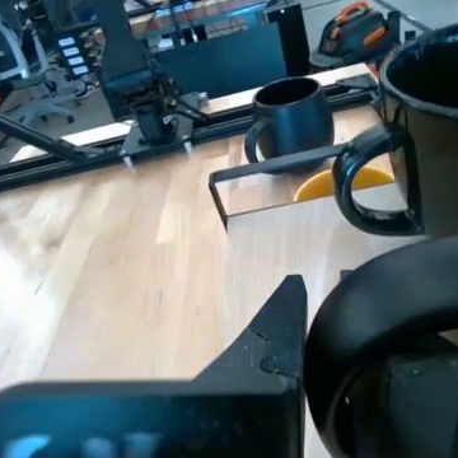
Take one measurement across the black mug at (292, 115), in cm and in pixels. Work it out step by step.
True size ≈ 10.1 cm
Edge pixels: (252, 124), (330, 107)
Apparent size = sqrt((330 - 252)^2 + (124 - 107)^2) = 80 px
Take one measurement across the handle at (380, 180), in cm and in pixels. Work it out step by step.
True size ≈ 3.7 cm
Edge pixels: (335, 184), (417, 177)
Apparent size = sqrt((417 - 335)^2 + (184 - 177)^2) = 82 px
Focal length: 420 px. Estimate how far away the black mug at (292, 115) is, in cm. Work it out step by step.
Depth = focal length * true size / apparent size = 420 * 10.1 / 80 = 53.0 cm
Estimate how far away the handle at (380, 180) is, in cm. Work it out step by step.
Depth = focal length * true size / apparent size = 420 * 3.7 / 82 = 19.0 cm
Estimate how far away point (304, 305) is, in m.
0.087
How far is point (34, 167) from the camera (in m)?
0.761
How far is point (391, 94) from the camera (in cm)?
17.2
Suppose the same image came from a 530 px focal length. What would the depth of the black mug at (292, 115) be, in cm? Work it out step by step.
Depth = focal length * true size / apparent size = 530 * 10.1 / 80 = 66.9 cm
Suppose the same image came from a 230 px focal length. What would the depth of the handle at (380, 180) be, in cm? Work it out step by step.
Depth = focal length * true size / apparent size = 230 * 3.7 / 82 = 10.4 cm
